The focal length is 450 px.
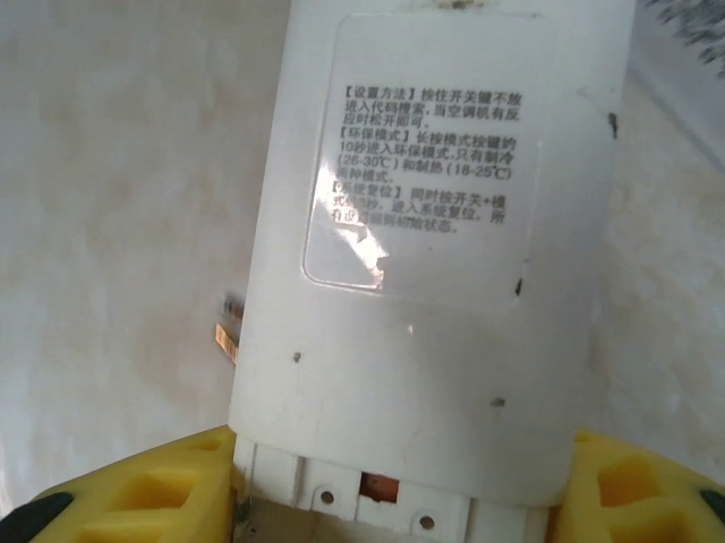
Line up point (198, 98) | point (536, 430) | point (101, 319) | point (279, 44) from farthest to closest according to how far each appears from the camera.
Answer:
1. point (279, 44)
2. point (198, 98)
3. point (101, 319)
4. point (536, 430)

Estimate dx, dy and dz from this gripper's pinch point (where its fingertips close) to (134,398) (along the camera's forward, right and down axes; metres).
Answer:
(0.162, -0.133, 0.035)

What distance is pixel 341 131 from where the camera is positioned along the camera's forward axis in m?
0.067

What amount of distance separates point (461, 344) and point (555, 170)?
0.091 ft

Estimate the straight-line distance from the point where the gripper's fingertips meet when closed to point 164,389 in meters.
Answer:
0.206

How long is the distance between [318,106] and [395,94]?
0.038 ft

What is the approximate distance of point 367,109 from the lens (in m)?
0.066

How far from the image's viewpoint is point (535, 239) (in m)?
0.062

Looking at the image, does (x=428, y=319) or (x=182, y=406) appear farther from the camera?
(x=182, y=406)

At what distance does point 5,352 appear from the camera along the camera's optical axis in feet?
0.831

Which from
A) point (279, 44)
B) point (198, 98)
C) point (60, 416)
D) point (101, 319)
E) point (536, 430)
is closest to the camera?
point (536, 430)

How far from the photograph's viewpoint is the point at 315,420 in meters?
0.067

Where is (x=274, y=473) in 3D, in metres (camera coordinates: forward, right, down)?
(0.070, -0.014, 0.031)

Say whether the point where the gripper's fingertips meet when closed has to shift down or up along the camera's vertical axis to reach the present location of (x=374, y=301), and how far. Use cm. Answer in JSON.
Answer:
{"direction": "up", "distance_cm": 3.2}

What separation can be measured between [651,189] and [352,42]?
428 mm

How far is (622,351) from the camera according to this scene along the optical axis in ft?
1.070

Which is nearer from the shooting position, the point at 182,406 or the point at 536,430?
the point at 536,430

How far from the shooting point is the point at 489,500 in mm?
62

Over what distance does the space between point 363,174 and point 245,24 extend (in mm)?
402

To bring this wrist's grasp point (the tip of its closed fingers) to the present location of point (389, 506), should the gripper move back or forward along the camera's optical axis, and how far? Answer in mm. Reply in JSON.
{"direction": "back", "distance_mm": 29}

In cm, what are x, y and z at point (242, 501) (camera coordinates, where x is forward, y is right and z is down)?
(6.2, -1.7, 3.1)

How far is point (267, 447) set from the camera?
0.069 m

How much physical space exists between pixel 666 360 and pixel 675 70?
1.048ft

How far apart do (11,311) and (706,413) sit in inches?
18.34

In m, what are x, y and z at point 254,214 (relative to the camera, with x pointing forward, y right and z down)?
(0.318, -0.077, -0.044)

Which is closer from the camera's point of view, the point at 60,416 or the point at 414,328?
the point at 414,328

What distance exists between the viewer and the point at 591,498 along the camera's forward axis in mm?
61
